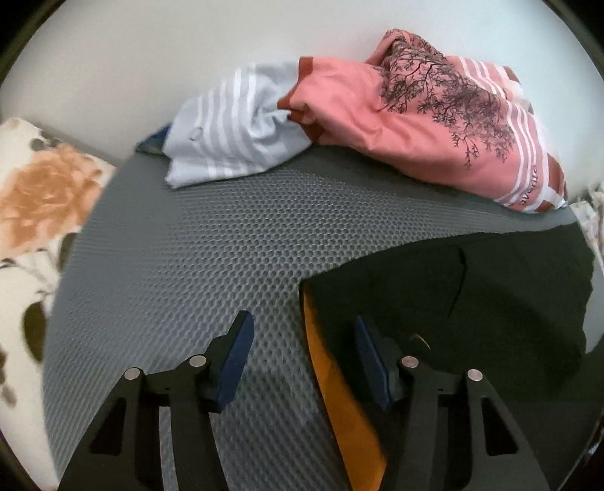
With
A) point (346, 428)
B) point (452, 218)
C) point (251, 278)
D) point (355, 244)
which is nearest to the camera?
point (346, 428)

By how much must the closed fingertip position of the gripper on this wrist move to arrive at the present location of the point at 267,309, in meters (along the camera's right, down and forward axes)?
(-0.021, -0.004, 0.002)

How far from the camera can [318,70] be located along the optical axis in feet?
0.475

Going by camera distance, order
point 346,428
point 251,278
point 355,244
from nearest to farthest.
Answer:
point 346,428 → point 251,278 → point 355,244

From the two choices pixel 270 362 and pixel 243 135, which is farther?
pixel 243 135

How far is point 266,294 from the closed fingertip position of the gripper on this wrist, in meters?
0.026

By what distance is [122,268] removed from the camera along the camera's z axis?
134 mm

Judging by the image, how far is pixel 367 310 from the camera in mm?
131

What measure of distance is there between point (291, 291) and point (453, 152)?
0.554 feet

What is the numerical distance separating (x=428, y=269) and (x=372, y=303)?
0.181 ft

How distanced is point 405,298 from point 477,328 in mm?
64

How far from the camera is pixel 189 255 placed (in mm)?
147

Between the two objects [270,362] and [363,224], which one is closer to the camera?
[270,362]

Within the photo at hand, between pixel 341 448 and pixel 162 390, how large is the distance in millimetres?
91

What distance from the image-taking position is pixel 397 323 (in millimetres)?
129

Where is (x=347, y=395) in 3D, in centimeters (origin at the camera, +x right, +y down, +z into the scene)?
(2.3, 7.1, 10.3)

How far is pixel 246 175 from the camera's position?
0.619 ft

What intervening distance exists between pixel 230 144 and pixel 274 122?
3.6 cm

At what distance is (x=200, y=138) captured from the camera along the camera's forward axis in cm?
15.2

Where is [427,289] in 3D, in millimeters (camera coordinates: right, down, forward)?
(84, 22, 143)

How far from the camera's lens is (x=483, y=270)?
15.3 centimetres

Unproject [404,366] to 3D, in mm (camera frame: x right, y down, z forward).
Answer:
(36, 40, 72)

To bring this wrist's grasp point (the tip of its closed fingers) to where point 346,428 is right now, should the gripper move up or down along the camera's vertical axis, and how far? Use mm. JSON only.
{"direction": "down", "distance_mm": 53}

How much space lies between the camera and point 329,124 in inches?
5.79

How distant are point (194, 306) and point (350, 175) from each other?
6.73 inches

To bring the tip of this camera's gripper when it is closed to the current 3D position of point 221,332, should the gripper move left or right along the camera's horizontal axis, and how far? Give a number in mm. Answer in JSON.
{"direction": "left", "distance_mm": 47}

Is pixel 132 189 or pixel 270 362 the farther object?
pixel 132 189
